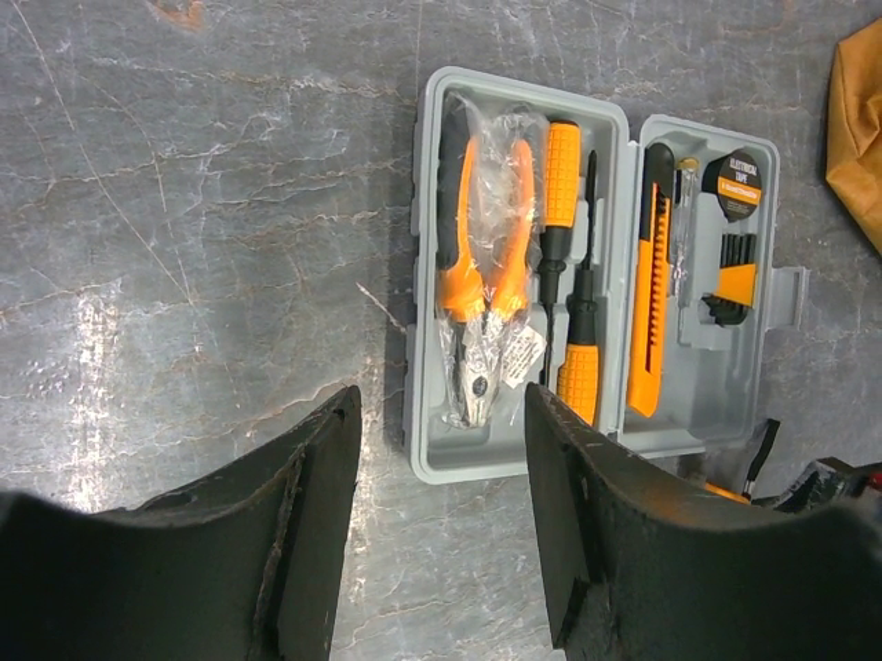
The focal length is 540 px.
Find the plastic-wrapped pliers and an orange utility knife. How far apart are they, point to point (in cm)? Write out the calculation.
Plastic-wrapped pliers: at (478, 322), depth ≈ 27.0 cm
Orange utility knife: at (656, 196), depth ≈ 31.0 cm
Offset in the image plane ≈ 12.8 cm
Depth offset = 31.0 - 27.0 = 4.0 cm
Straight-line distance = sqrt(offset in the image plane^2 + depth offset^2) = sqrt(12.8^2 + 4.0^2) = 13.4 cm
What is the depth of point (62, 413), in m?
0.219
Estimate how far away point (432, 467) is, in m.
0.268
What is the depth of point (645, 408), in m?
0.321
